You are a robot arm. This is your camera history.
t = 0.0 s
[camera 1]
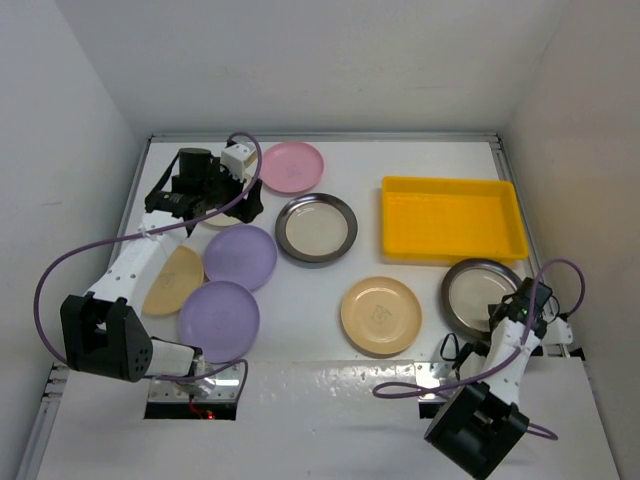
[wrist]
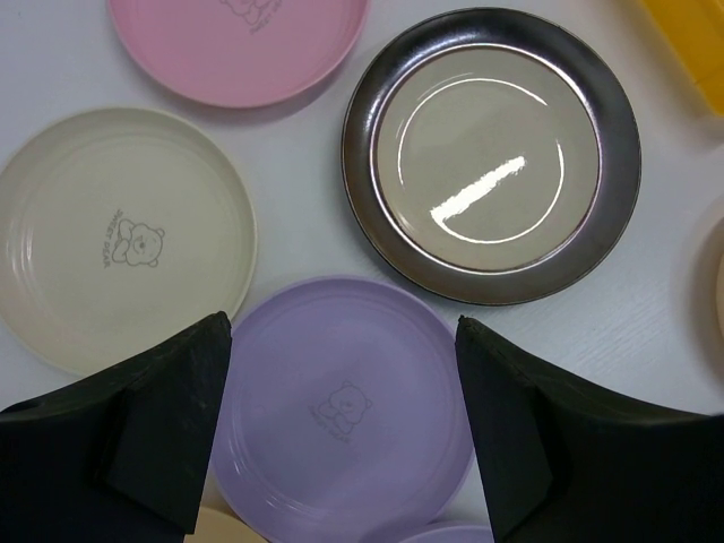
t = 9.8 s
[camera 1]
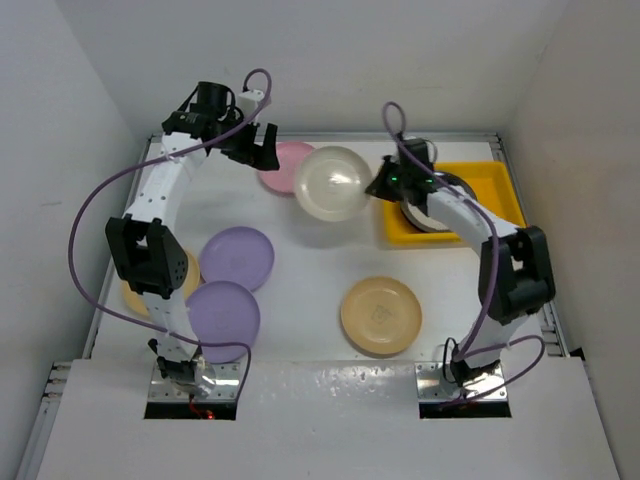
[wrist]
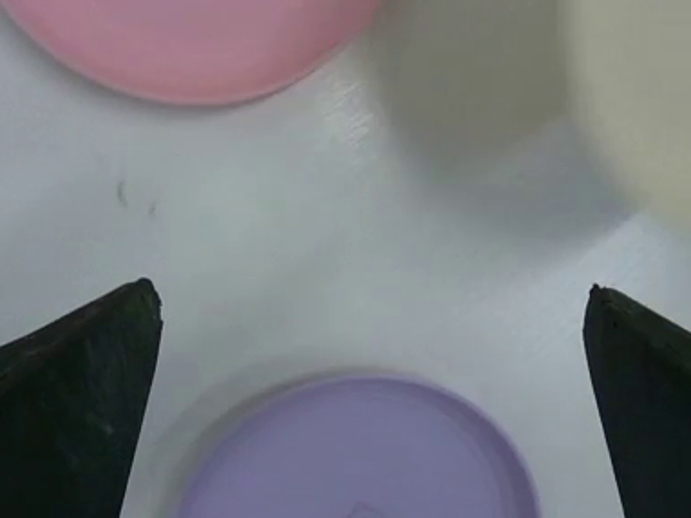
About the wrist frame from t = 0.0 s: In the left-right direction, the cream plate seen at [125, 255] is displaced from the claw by 176 millimetres left.
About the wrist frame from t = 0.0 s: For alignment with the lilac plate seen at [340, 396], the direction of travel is left.
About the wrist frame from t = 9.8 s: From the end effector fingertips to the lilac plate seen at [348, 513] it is 271 millimetres.
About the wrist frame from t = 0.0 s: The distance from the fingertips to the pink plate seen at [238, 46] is 295 millimetres.
